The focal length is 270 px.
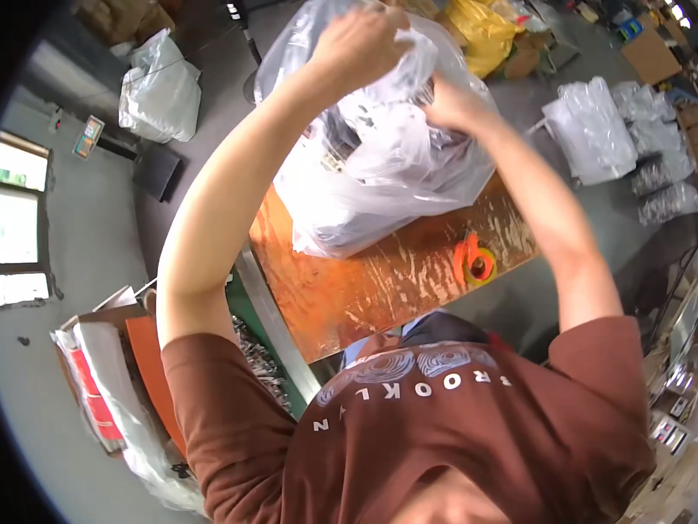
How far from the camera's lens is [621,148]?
2.516 ft

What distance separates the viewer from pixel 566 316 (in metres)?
0.211

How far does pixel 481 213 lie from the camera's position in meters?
0.762

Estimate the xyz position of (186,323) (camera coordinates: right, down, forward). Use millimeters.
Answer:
(-123, 45, 170)

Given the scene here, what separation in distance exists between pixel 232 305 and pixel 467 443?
30.79 inches

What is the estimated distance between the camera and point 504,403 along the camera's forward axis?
0.176 meters

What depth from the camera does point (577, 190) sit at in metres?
1.435

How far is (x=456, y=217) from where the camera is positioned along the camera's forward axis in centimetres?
76.5

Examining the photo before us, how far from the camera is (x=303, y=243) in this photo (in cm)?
74.4

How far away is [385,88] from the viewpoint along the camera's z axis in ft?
1.093

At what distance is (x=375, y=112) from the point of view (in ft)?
1.199

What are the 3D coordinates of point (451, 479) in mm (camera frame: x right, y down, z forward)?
(70, 166, 141)

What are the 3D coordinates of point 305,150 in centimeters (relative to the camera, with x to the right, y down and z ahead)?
(-8.5, -20.3, 46.0)

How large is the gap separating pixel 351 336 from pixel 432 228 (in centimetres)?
40.4
